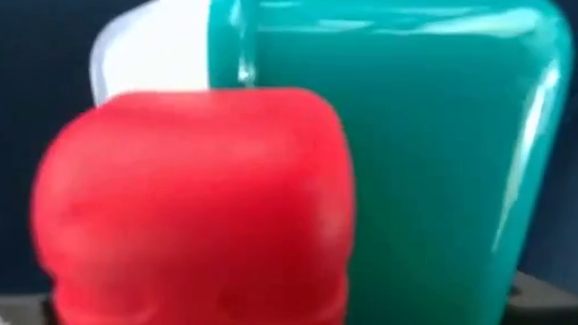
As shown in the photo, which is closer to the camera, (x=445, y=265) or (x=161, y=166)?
(x=161, y=166)

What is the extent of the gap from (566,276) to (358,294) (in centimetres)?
18.9

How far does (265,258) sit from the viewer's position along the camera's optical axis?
4.4 centimetres

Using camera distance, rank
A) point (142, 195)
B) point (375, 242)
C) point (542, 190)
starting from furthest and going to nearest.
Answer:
1. point (542, 190)
2. point (375, 242)
3. point (142, 195)

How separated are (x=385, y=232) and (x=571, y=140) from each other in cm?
23.6

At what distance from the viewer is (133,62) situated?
0.177 feet

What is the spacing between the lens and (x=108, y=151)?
1.70 inches

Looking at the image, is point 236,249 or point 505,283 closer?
point 236,249

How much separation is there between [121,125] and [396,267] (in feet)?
0.163

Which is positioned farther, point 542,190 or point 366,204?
point 542,190

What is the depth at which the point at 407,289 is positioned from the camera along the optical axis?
6.5 centimetres

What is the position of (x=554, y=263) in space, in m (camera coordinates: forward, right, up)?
(0.202, 0.142, -0.055)

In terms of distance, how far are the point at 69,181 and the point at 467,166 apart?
0.182 feet

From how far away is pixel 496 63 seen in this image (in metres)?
0.053

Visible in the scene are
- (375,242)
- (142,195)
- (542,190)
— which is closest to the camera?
(142,195)

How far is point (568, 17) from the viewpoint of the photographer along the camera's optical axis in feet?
0.777

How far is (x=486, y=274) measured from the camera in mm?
64

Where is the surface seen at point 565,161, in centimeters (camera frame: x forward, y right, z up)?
(23.1, 16.8, 0.1)

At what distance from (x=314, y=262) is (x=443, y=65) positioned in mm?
33

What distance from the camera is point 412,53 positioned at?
2.10 inches

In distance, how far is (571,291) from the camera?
0.622 feet

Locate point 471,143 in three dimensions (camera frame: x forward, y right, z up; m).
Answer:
(0.056, 0.027, 0.003)
